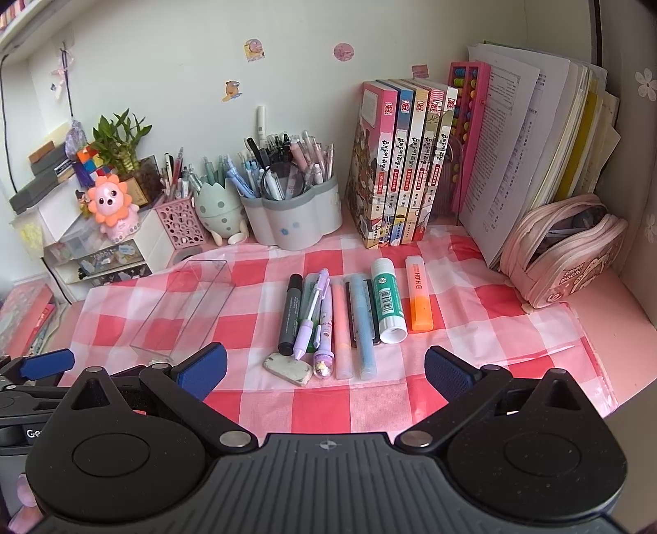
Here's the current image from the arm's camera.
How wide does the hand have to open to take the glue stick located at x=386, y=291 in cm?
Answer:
2.7 cm
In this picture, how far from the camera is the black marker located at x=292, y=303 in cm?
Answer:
36.1 cm
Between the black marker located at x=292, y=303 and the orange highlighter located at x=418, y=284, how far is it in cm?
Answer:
15.3 cm
